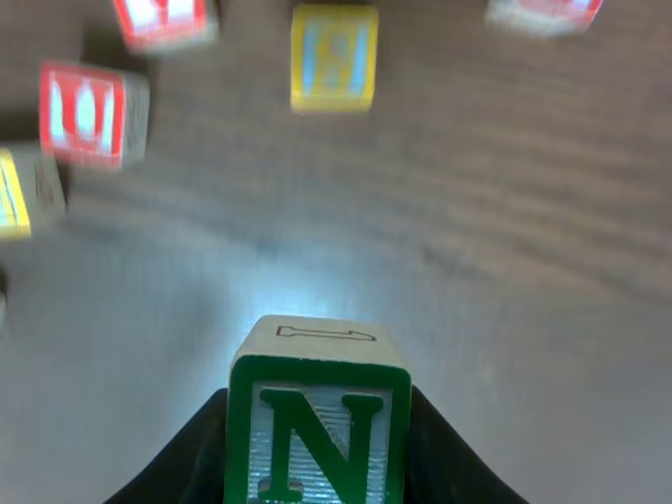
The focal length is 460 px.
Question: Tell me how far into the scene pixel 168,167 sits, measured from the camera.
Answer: approx. 19.7 centimeters

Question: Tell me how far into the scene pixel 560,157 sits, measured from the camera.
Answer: approx. 21.0 centimeters

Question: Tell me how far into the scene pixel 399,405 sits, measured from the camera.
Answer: approx. 7.4 centimeters

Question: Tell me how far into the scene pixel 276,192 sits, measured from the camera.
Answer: approx. 20.5 centimeters

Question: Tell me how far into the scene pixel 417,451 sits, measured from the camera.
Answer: approx. 7.1 centimeters

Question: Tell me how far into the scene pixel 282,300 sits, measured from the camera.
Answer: approx. 22.4 centimeters

